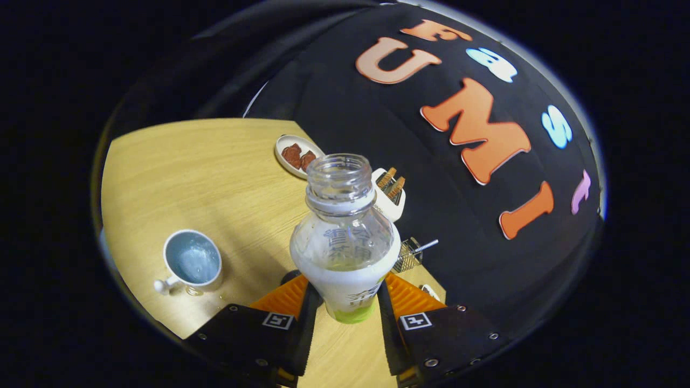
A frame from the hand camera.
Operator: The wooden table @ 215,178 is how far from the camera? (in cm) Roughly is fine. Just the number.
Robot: 29
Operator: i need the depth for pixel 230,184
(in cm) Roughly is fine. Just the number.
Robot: 31
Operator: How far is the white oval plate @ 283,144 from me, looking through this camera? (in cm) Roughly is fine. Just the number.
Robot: 55
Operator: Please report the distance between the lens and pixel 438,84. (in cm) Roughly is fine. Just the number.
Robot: 44
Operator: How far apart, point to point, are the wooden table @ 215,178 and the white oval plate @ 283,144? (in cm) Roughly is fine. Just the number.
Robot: 32
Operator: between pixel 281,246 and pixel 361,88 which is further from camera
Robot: pixel 361,88
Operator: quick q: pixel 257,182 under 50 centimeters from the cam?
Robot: yes
